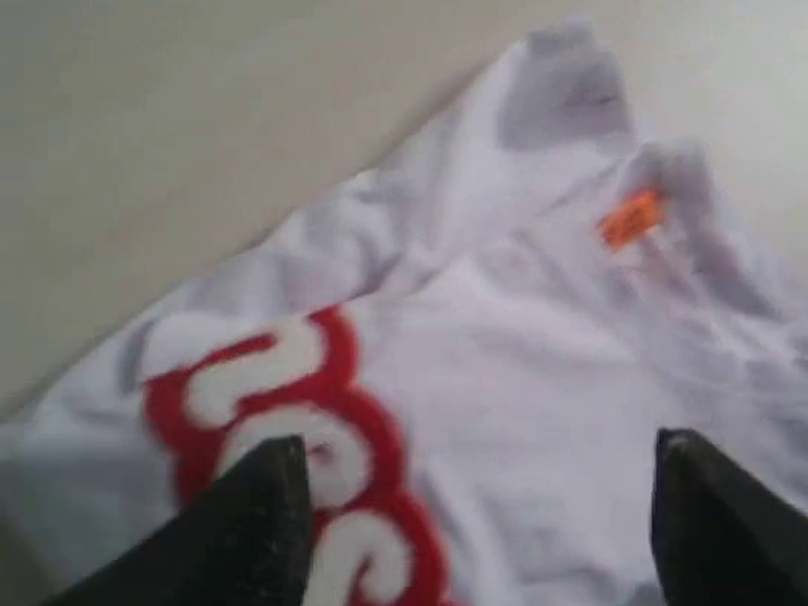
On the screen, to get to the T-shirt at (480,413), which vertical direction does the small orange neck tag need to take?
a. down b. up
a. down
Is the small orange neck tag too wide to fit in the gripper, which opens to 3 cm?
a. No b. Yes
a. No
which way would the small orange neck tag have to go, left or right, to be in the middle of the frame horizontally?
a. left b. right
a. left
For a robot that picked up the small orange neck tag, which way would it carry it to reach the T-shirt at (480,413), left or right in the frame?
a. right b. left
b. left
